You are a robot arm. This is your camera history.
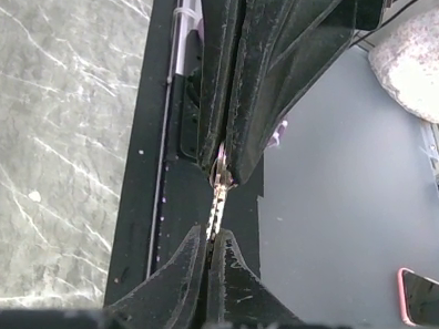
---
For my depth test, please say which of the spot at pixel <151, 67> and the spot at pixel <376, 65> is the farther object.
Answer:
The spot at pixel <376, 65>, I'd say.
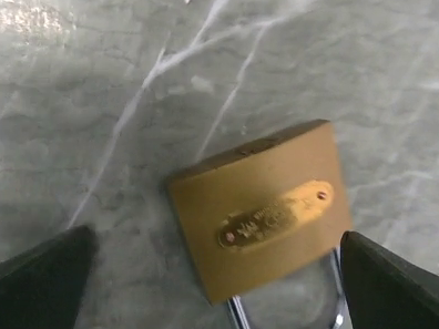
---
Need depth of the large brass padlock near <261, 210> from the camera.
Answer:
15.8 cm, roughly.
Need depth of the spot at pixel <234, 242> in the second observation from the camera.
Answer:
I'd say 15.6 cm.
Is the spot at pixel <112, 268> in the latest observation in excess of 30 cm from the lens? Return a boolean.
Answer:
false
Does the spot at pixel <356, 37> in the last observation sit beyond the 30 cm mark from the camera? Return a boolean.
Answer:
false
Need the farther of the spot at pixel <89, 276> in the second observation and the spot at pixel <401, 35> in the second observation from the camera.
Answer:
The more distant is the spot at pixel <401, 35> in the second observation.
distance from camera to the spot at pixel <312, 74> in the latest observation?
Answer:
The depth is 17.4 cm.
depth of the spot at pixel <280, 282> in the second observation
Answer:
It's roughly 18.6 cm from the lens.
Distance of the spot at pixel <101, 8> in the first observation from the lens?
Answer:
I'd say 52.0 cm.
